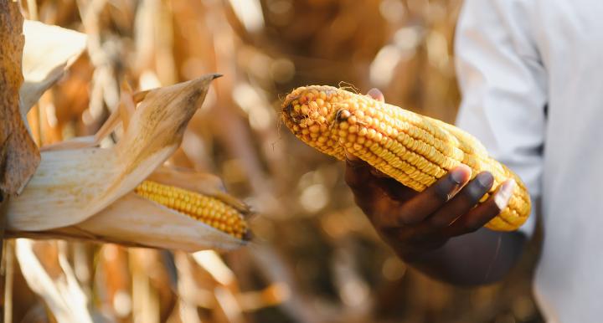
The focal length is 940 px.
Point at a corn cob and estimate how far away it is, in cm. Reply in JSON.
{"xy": [395, 142], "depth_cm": 63.6}
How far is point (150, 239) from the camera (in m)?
0.776
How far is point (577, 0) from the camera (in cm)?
86.4
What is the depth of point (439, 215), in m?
0.710
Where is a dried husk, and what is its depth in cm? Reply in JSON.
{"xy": [106, 166], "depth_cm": 75.8}
